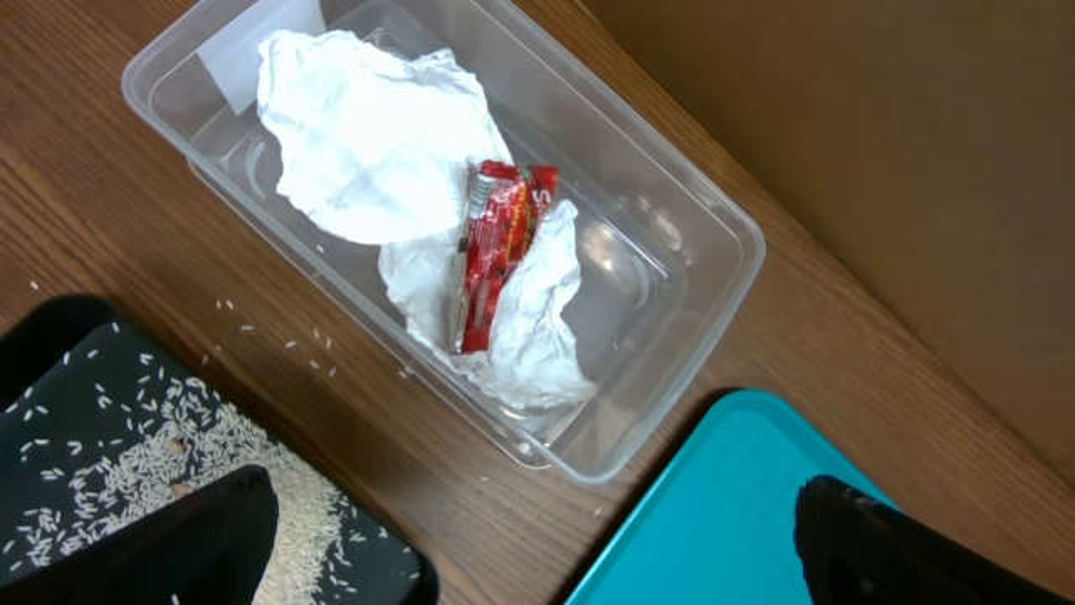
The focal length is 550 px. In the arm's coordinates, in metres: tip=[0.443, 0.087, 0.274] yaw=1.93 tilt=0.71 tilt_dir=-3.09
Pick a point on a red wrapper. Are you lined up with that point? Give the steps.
Red wrapper: at (509, 200)
Going straight down, the gripper lands at: (430, 440)
Gap right in the image ≈ 0.042 m
Gap up in the image ≈ 0.156 m
Image right, in the arm's axes = (cos(yaw), sin(yaw)) = (cos(1.93), sin(1.93)) = (-0.352, 0.936)
Image up, in the arm's axes = (-sin(yaw), cos(yaw)) = (-0.936, -0.352)
Move = gap right * image right + gap up * image up = 0.042 * (-0.352, 0.936) + 0.156 * (-0.936, -0.352) = (-0.161, -0.016) m
New position = tip + move = (0.443, 0.087) + (-0.161, -0.016) = (0.282, 0.071) m
Length of the move = sqrt((-0.161)^2 + (-0.016)^2) = 0.162 m
Lined up (within 0.02 m)? 0.162 >= 0.02, so no
